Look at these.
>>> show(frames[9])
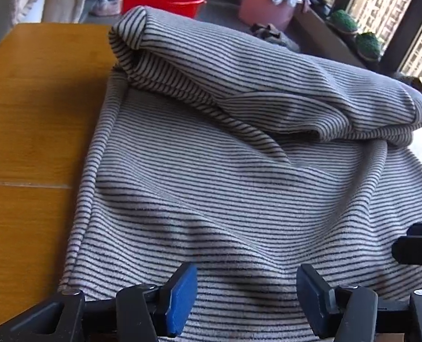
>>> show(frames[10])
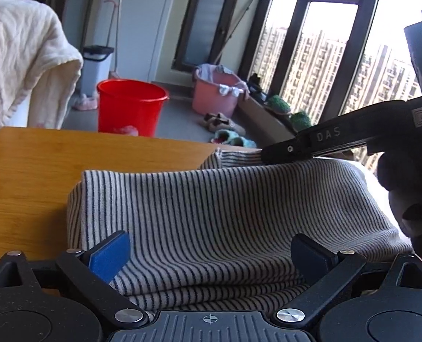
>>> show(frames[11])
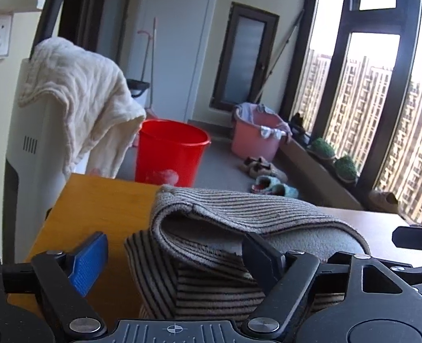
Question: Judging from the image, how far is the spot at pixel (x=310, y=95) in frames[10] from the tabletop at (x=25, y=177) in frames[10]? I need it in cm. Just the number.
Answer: 174.9

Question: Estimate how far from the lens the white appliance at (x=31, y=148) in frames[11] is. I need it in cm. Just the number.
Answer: 39.5

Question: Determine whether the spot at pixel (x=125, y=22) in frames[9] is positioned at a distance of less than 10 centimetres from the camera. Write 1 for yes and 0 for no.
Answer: 0

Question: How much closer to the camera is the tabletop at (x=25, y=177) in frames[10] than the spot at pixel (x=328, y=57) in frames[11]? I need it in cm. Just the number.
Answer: 190.5

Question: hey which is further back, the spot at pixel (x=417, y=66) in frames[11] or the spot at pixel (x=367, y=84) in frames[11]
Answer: spot at pixel (x=367, y=84) in frames[11]

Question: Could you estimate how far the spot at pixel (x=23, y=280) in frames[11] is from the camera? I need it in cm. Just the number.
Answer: 8.0

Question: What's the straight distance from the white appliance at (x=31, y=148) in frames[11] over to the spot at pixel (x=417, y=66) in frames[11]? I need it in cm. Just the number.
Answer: 161.6

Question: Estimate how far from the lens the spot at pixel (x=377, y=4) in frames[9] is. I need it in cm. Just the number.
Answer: 151.6

